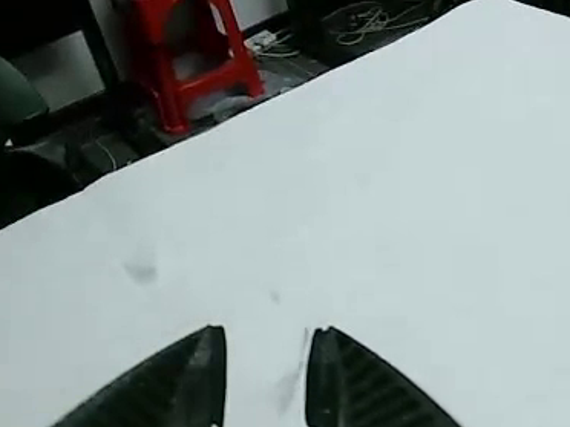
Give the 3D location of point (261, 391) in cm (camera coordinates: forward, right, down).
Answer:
(30.9, -1.1, 8.0)

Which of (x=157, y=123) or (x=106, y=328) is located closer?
(x=106, y=328)

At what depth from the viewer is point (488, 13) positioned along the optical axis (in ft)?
1.81

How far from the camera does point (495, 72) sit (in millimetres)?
478

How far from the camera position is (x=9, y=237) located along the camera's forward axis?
448 millimetres

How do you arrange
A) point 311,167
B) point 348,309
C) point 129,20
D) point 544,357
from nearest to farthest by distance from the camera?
point 544,357 < point 348,309 < point 311,167 < point 129,20

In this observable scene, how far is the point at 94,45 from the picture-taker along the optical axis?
5.157ft

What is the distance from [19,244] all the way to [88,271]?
0.07 meters

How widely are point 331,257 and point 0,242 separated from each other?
0.22 m

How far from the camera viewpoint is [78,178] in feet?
2.33

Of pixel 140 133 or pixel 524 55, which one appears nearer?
pixel 524 55

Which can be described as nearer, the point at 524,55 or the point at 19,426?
the point at 19,426

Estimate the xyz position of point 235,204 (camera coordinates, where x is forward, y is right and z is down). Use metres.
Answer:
(0.424, -0.031, -0.006)

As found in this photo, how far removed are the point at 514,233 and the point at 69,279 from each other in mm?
248

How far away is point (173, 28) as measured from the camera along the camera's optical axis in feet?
5.43

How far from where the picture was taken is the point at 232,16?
161.9 cm

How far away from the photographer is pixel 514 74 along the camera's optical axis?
0.47m

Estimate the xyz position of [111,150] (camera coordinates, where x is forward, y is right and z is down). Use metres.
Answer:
(1.630, -0.411, -0.148)

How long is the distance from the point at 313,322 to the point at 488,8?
34.3cm

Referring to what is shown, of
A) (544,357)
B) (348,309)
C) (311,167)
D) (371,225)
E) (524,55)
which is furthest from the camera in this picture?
(524,55)

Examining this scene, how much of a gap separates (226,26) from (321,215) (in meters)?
1.31

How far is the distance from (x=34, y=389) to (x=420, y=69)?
0.34 meters

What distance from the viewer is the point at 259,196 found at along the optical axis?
0.42m
